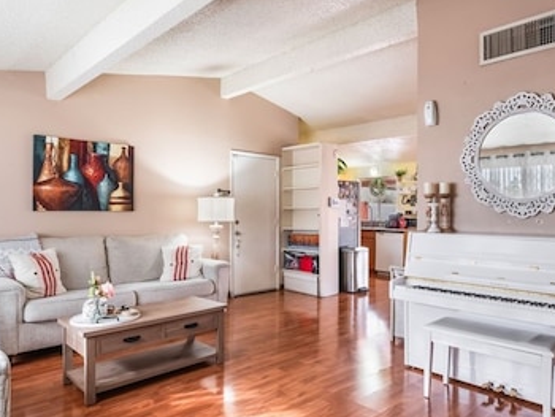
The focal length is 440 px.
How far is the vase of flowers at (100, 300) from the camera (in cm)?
295.4
